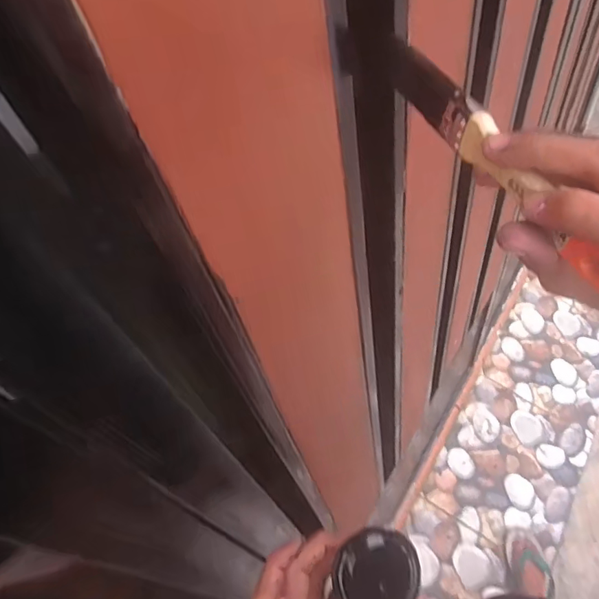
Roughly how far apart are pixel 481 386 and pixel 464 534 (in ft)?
1.334

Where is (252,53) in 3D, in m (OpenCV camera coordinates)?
(-0.015, -0.085, 0.174)

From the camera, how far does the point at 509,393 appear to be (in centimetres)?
144.8

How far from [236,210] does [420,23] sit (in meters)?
0.208

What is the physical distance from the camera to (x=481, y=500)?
1318mm

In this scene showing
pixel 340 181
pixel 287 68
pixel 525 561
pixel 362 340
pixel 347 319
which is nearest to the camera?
pixel 287 68

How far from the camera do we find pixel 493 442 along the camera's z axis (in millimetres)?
1391

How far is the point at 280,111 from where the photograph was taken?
0.659 feet

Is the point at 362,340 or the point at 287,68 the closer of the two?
the point at 287,68

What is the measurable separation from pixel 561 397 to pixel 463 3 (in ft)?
4.798

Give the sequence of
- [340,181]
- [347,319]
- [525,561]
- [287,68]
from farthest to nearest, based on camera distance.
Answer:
[525,561] → [347,319] → [340,181] → [287,68]

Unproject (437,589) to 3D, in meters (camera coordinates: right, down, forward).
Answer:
(0.347, 0.705, 1.222)

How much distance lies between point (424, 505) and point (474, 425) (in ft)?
0.872

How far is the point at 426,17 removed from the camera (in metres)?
0.314

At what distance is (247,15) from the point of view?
0.164 metres

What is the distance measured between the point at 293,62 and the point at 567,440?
152.9cm

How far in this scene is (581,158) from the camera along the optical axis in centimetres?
16.0

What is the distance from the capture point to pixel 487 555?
1.260 meters

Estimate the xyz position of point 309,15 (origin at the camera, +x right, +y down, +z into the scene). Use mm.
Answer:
(5, -110, 189)

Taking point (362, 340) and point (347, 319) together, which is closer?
point (347, 319)

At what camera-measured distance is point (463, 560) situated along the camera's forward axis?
4.146 ft

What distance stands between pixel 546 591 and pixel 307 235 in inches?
52.80
